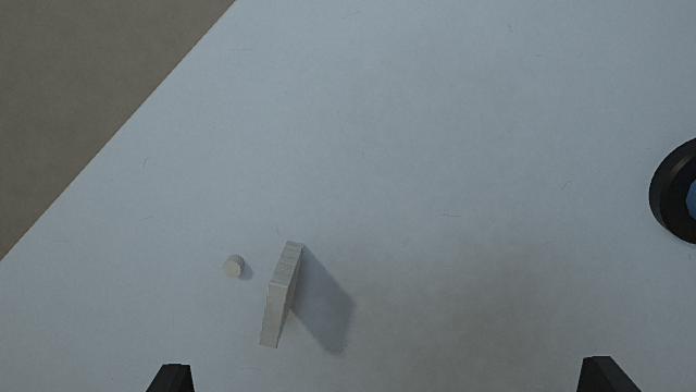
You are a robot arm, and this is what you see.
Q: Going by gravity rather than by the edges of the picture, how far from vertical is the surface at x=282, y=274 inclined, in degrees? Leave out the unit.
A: 0
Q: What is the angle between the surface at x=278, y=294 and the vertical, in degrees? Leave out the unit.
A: 90
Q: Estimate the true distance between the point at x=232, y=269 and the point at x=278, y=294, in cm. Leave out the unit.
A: 8.7
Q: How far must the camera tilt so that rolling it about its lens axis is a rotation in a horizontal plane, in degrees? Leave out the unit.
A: 20
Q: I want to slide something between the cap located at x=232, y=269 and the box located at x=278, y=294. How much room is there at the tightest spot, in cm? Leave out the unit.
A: 3.5
